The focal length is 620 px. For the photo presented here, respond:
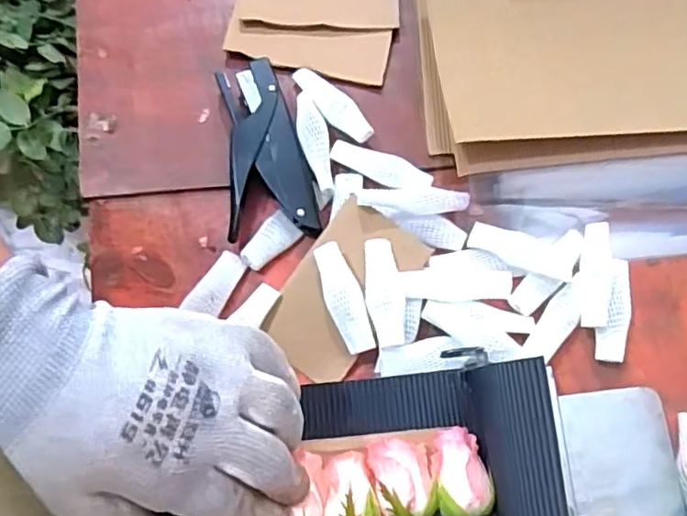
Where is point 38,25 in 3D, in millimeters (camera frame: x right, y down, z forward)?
(-438, -335, 947)

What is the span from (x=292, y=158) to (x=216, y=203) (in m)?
0.074

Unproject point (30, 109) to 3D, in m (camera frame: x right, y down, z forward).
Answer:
(-0.436, -0.206, 0.912)

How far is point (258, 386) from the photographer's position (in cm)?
27.3

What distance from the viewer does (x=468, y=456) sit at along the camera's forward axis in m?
0.320

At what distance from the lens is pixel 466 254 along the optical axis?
49.8 centimetres

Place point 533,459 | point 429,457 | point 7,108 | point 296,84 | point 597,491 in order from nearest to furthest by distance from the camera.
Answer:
point 533,459 → point 429,457 → point 597,491 → point 296,84 → point 7,108

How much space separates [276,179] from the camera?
52.1cm

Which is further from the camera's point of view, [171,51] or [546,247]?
[171,51]

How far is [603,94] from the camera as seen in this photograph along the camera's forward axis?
1.829 feet

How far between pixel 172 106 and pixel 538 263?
1.109 feet

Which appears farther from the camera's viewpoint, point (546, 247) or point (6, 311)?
point (546, 247)

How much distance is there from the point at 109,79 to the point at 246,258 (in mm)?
208

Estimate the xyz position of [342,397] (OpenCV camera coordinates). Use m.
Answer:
(0.000, 0.081, 0.357)

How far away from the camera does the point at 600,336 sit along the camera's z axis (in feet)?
1.577

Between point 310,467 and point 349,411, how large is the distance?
1.76 inches

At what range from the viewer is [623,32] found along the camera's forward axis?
55.1 cm

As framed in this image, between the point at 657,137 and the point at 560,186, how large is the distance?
3.23 inches

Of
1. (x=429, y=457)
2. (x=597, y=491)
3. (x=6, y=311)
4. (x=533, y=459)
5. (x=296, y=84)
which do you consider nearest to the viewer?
(x=6, y=311)

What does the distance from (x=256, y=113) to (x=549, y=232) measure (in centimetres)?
26.4

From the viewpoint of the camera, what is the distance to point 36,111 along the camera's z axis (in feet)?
3.005

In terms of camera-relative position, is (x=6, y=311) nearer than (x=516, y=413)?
Yes

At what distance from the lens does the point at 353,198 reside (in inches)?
19.63
